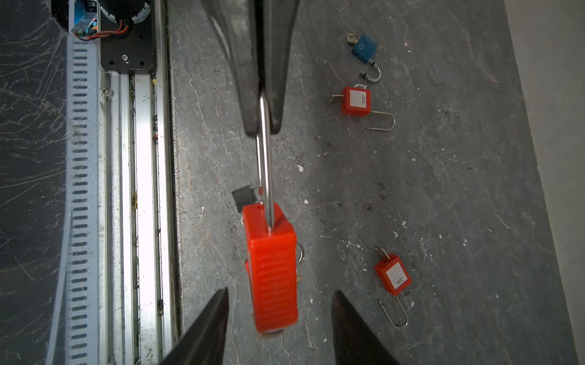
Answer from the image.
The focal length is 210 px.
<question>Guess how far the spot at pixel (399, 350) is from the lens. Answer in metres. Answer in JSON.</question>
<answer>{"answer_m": 0.337}</answer>
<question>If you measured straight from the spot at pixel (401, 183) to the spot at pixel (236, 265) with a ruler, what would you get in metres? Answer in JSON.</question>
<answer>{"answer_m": 0.312}</answer>
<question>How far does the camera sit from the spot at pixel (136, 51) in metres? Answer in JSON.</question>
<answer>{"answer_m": 0.309}</answer>
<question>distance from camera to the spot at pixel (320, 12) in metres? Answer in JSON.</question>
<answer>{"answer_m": 0.379}</answer>
